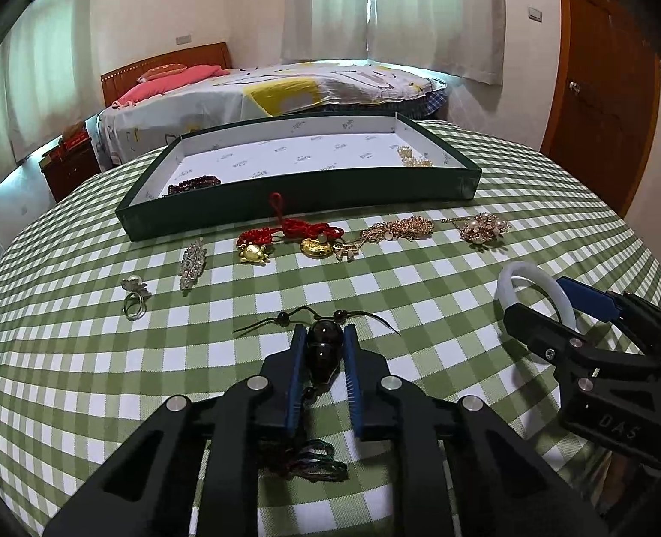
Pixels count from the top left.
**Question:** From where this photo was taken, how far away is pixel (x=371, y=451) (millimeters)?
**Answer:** Close to 91 millimeters.

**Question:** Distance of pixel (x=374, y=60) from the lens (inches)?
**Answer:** 54.0 inches, roughly.

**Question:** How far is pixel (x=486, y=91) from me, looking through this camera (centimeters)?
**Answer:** Its depth is about 113.7 centimeters.

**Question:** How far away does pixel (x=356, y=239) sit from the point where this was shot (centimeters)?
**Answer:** I'd say 18.6 centimeters.

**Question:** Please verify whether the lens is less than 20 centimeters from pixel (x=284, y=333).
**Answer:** Yes.

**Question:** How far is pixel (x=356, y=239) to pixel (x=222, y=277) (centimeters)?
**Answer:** About 9.5 centimeters, straight-line.

